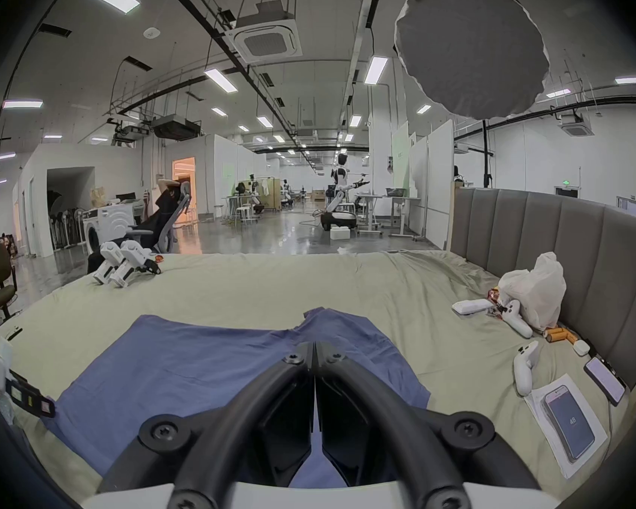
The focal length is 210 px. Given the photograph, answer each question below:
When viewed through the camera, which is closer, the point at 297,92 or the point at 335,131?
the point at 297,92

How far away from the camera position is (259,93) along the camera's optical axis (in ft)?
14.62

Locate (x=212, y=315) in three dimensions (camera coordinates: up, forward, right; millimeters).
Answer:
(-162, 505, -278)

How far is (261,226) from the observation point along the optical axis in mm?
4867

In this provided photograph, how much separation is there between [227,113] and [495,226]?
822.8 cm

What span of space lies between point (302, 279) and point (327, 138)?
7.56 meters

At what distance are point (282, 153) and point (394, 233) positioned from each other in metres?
5.15

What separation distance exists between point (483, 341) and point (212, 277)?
0.88 m

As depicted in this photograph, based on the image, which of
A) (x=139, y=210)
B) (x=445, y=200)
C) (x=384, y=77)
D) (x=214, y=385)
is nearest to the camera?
(x=214, y=385)

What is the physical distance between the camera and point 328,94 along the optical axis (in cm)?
583.9

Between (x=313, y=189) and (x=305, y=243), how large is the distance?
416.9cm

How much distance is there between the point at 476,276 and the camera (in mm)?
655

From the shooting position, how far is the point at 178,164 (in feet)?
19.31

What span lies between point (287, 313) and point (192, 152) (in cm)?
752.8

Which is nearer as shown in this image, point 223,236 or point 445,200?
point 445,200

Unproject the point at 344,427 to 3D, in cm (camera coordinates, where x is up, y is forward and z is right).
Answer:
(-7.2, 6.9, 1.1)

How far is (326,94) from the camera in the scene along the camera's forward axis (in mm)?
5823

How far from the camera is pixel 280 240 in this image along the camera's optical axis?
11.848 ft

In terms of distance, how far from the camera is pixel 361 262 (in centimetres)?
90.2

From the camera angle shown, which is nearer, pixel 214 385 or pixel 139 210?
pixel 214 385

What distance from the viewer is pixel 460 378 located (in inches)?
11.25

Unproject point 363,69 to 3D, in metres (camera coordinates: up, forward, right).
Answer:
(5.476, 4.646, 1.339)

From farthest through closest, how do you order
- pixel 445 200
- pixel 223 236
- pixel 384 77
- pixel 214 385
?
pixel 384 77 → pixel 223 236 → pixel 445 200 → pixel 214 385
